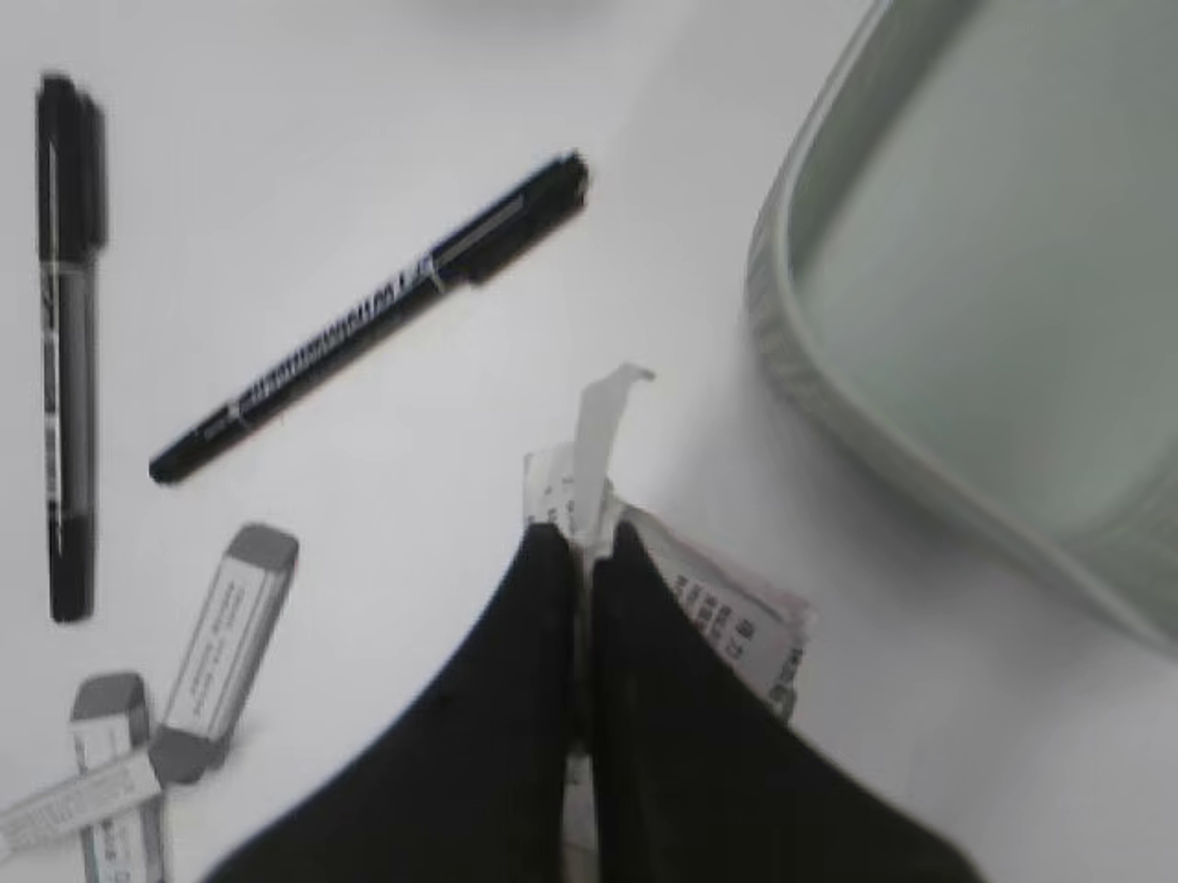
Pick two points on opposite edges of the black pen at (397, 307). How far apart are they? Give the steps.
Physical size ≈ 14.0 cm
Endpoints: (160, 481), (585, 171)
Size in pixels = √((585 - 160)² + (481 - 171)²) = 526 px
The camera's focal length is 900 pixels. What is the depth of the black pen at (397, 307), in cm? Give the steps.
Distance = focal length · physical size / size in pixels = 900 · 14.0 / 526 = 24.0 cm
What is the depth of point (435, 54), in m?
0.24
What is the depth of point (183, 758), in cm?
22.2
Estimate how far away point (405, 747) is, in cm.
7.2
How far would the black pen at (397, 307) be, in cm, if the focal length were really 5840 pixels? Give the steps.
Distance = focal length · physical size / size in pixels = 5840 · 14.0 / 526 = 155.4 cm
